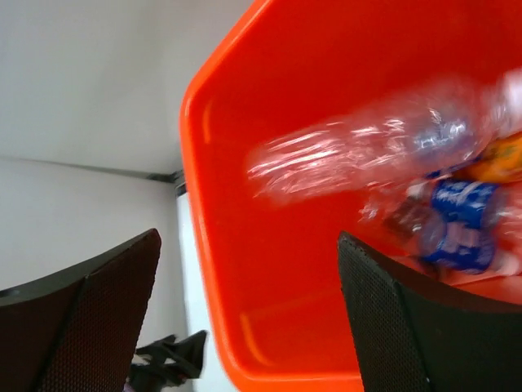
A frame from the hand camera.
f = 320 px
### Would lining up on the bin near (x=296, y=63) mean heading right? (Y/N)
Y

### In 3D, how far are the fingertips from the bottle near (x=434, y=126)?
about 24.9 centimetres

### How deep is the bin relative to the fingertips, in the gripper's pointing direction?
about 22.2 centimetres

